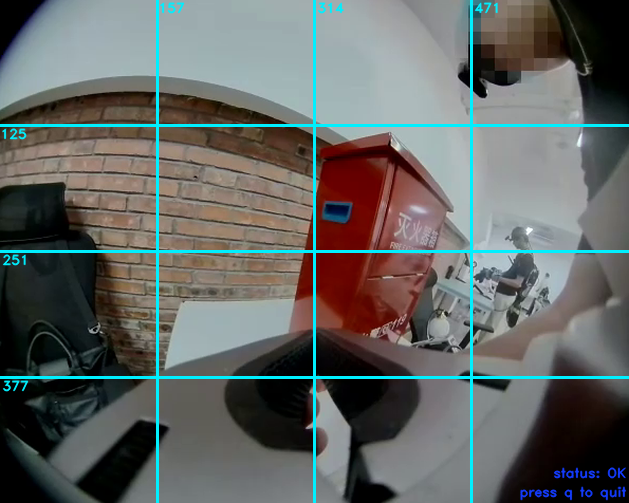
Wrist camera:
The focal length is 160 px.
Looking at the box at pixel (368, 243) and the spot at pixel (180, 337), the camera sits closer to the box at pixel (368, 243).
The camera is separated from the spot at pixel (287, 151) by 522 mm.
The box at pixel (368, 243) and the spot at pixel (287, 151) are 492 mm apart.
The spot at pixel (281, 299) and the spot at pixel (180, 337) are 425 mm apart.
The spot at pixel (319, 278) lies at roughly 325 mm from the camera.
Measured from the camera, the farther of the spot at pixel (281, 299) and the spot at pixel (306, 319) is the spot at pixel (281, 299).
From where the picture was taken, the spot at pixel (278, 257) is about 632 mm away.
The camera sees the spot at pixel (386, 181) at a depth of 210 mm.
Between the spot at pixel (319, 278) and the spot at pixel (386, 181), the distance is 216 mm.
